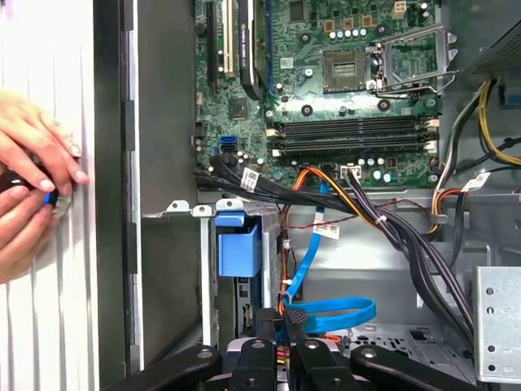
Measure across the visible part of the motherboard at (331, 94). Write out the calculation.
Real size ≈ 24.3 cm
Endpoints: (196, 94), (438, 94)
Apparent size = 438 - 196 = 242 px
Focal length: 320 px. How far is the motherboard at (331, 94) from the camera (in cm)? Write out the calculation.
Depth = focal length × real size / apparent size = 320 × 24.3 / 242 = 32.1 cm
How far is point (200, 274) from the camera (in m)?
0.361
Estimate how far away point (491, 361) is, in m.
0.168
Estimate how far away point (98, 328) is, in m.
0.198
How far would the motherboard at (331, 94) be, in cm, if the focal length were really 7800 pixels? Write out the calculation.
Depth = focal length × real size / apparent size = 7800 × 24.3 / 242 = 783.2 cm
